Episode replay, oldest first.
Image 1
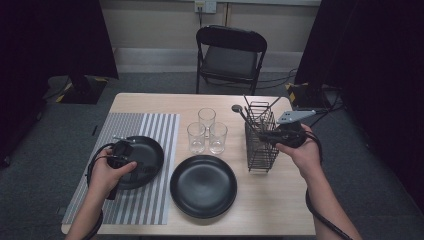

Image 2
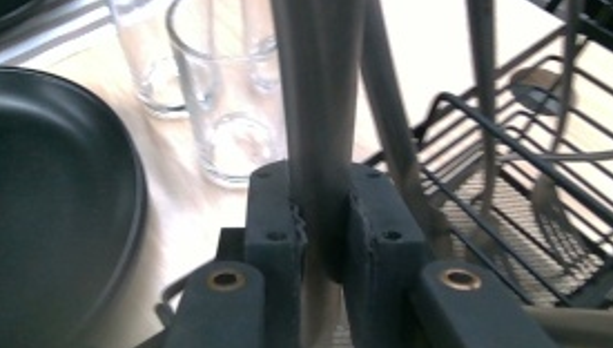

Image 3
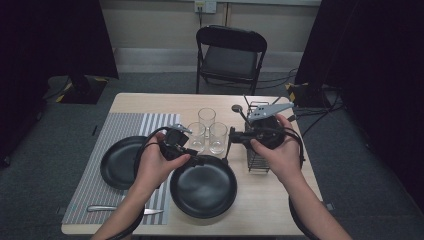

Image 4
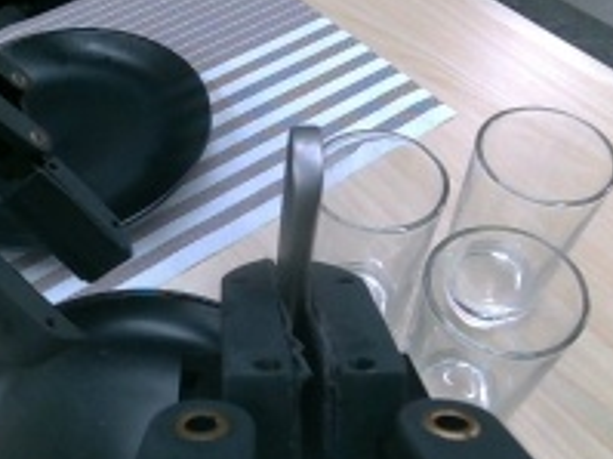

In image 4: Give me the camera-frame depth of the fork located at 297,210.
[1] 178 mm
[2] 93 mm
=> 2
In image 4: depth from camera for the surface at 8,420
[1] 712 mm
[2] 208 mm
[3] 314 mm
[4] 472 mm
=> 3
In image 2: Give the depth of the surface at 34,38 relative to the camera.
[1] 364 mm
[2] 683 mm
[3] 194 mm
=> 1
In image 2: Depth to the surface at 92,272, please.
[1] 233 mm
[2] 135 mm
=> 1
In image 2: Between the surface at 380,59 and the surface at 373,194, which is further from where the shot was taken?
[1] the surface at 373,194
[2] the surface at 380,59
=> 2
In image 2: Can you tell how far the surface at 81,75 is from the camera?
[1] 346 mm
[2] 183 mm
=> 1
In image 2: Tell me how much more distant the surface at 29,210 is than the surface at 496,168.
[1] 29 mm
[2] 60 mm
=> 2
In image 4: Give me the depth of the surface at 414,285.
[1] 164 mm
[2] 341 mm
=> 2
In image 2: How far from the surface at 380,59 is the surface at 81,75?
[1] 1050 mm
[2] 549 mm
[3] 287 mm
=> 3
